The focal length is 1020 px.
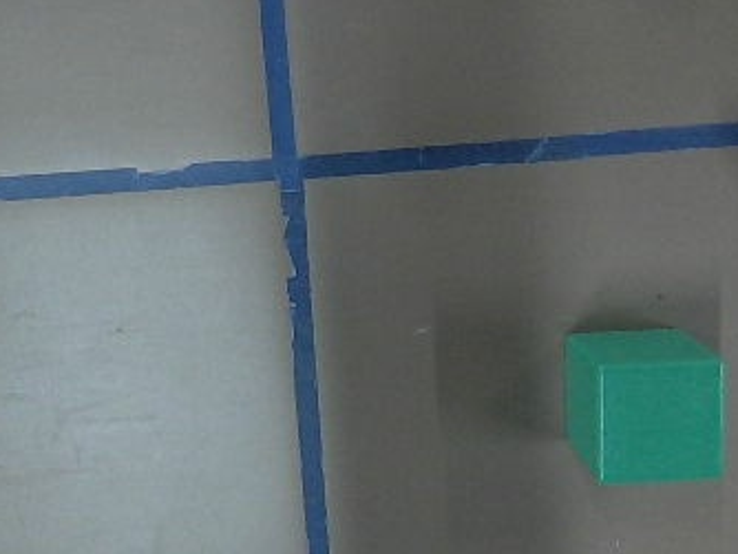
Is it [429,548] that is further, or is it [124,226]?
[429,548]

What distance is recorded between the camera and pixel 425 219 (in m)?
0.435

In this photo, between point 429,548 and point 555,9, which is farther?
point 429,548

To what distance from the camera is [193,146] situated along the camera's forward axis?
0.421 m

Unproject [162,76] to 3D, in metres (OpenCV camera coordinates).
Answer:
(-0.084, -0.082, 0.414)

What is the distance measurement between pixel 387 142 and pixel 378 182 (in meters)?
0.017

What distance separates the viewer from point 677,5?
42.5 cm

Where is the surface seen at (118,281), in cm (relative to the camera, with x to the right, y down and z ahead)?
(-10.7, 0.2, 43.0)

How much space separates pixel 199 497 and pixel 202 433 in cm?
3.0

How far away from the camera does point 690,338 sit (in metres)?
0.437

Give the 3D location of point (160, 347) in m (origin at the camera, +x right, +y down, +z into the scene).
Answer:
(-0.090, 0.031, 0.437)

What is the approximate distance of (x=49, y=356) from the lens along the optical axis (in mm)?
434

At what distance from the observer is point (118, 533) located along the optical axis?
45.3 centimetres

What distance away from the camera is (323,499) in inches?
18.00

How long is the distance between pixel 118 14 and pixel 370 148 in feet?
0.381

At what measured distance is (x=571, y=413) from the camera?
44.9cm

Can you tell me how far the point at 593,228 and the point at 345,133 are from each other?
0.367ft

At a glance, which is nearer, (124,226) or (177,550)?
(124,226)

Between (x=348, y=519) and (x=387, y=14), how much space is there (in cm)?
22.0

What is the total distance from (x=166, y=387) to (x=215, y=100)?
126 millimetres

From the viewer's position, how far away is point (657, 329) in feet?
1.474
